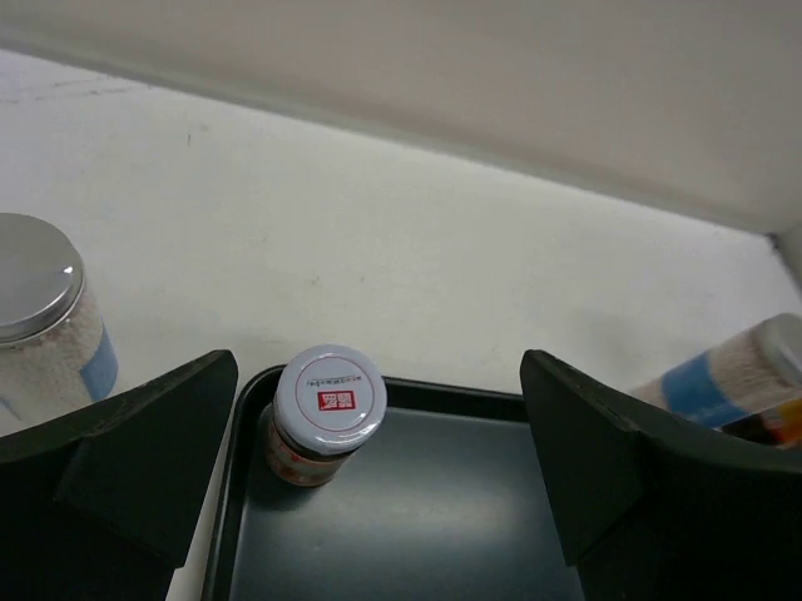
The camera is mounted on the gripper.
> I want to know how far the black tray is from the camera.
35.9 centimeters.
